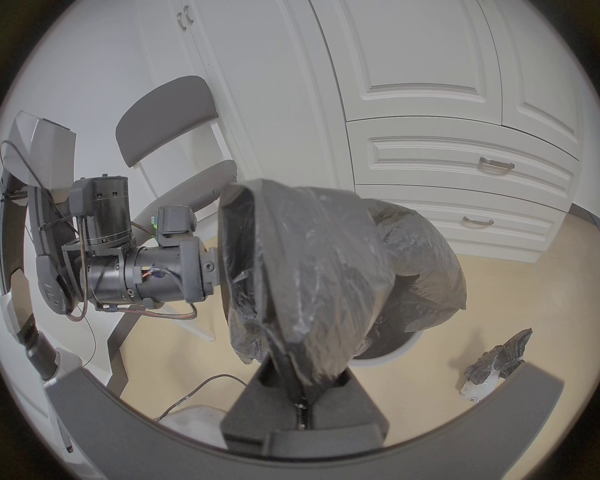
Relative to the camera, is point (351, 151) nearer than point (364, 103)? Answer yes or no. Answer: No
How far away from the viewer does point (206, 374) sit? Roughly is fine. Reply in plain English. Answer: Maybe 15 inches.
Camera-to-point (176, 259) range? Roughly is fine. Reply in plain English. Answer: Somewhere near 5 inches.
Straight-line distance, point (176, 259) to point (351, 151)? Roughly is fine. Reply in plain English. Answer: Roughly 18 inches.
Report the depth value at point (390, 376). Roughly is fine. Reply in plain English. Answer: It's about 11 inches away.
